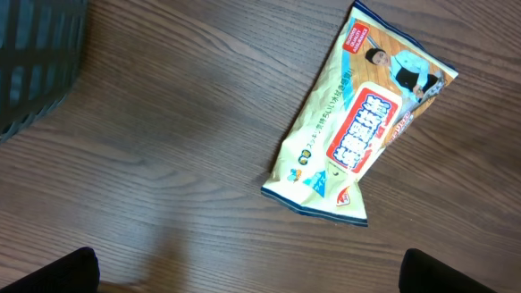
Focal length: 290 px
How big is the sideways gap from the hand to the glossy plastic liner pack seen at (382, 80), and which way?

5.6 inches right

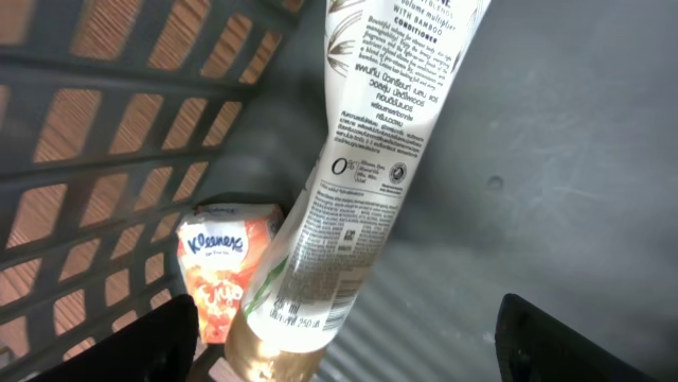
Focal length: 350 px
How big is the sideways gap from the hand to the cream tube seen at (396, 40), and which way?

0.8 inches right

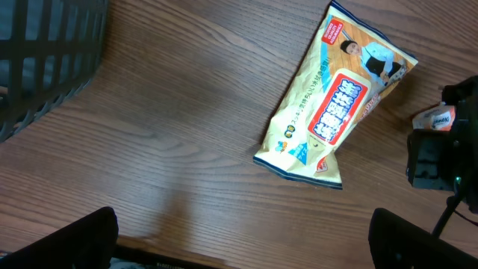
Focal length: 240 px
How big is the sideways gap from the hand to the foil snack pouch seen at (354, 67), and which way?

6.0 inches right

